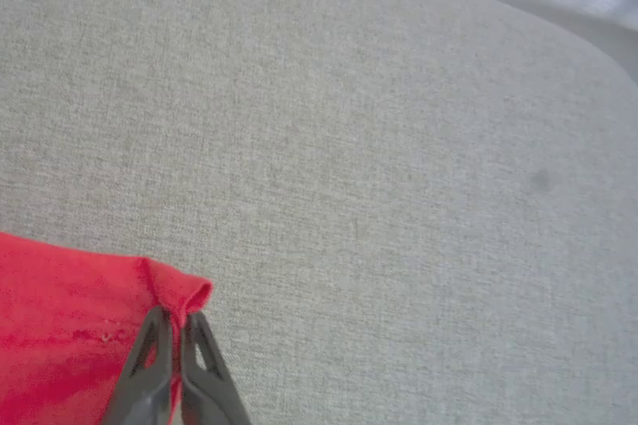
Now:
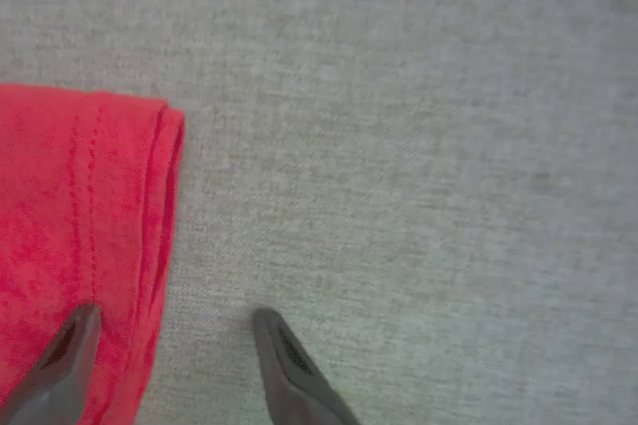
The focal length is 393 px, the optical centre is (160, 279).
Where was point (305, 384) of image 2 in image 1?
on the gripper
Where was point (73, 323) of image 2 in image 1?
on the gripper
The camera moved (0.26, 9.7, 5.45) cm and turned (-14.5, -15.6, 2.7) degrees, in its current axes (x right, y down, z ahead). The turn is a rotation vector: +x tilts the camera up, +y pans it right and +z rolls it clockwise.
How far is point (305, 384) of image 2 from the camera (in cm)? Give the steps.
In image 1: it moves with the camera, so can't triangulate
Estimated depth ≈ 7.8 cm
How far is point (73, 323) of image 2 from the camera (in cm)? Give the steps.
In image 1: it moves with the camera, so can't triangulate
Estimated depth ≈ 9.6 cm
